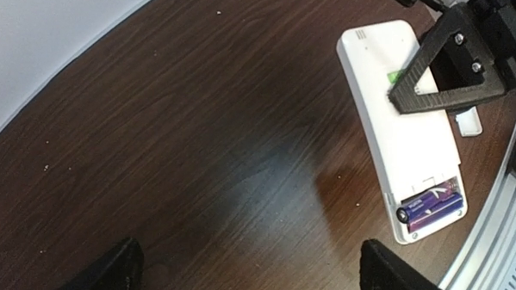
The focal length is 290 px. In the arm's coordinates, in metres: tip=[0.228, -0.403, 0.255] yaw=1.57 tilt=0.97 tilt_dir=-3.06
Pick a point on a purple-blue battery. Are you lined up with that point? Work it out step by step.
Purple-blue battery: at (453, 202)
Going straight down, the gripper lands at: (275, 262)
Gap right in the image ≈ 0.119 m
Gap up in the image ≈ 0.021 m
Image right, in the arm's axes = (cos(yaw), sin(yaw)) = (cos(1.57), sin(1.57)) = (0.001, 1.000)
Image up, in the arm's axes = (-sin(yaw), cos(yaw)) = (-1.000, 0.001)
Move = gap right · image right + gap up · image up = 0.119 · (0.001, 1.000) + 0.021 · (-1.000, 0.001) = (-0.021, 0.119) m
Goal = tip + move = (0.228, -0.403) + (-0.021, 0.119) = (0.207, -0.284) m
Length of the move = √((-0.021)² + 0.119²) = 0.121 m
Lined up (within 0.02 m)? 0.121 ≥ 0.02, so no
